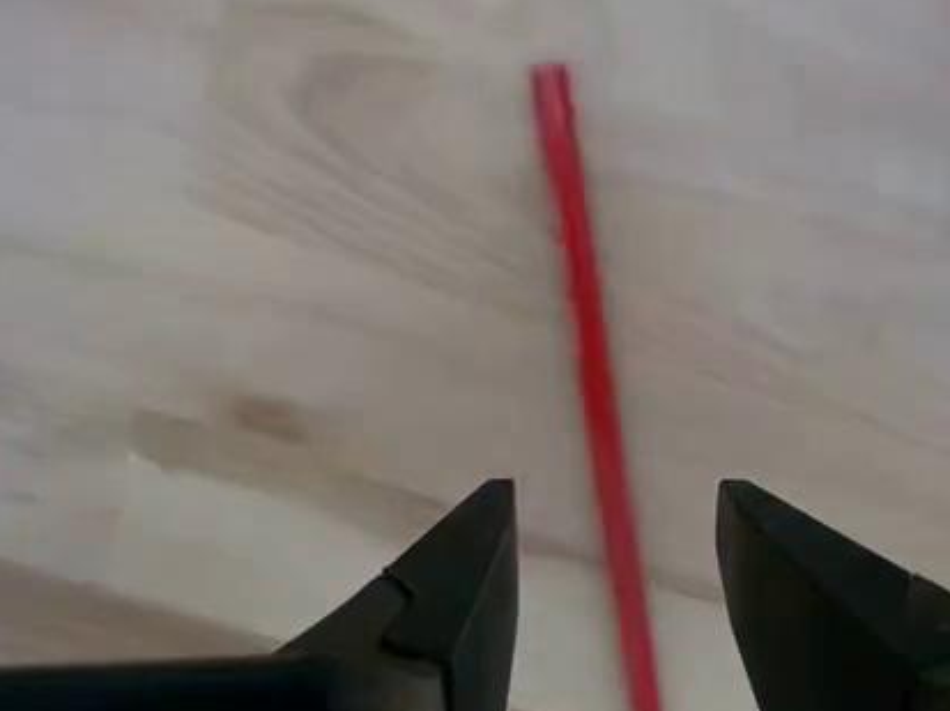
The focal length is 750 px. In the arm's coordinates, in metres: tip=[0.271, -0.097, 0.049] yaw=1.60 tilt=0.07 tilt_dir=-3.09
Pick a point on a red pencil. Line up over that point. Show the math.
Red pencil: at (550, 77)
Where the gripper would land: (600, 387)
Gap right in the image: about -0.011 m
Gap up in the image: about 0.065 m
Image right, in the arm's axes = (cos(yaw), sin(yaw)) = (cos(1.60), sin(1.60)) = (-0.029, 1.000)
Image up, in the arm's axes = (-sin(yaw), cos(yaw)) = (-1.000, -0.029)
Move = gap right * image right + gap up * image up = -0.011 * (-0.029, 1.000) + 0.065 * (-1.000, -0.029) = (-0.065, -0.013) m
Target = tip + move = (0.271, -0.097) + (-0.065, -0.013) = (0.206, -0.110) m
Distance to move = sqrt((-0.065)^2 + (-0.013)^2) = 0.066 m
Lined up to begin with (within 0.02 m)? 0.066 >= 0.02, so no
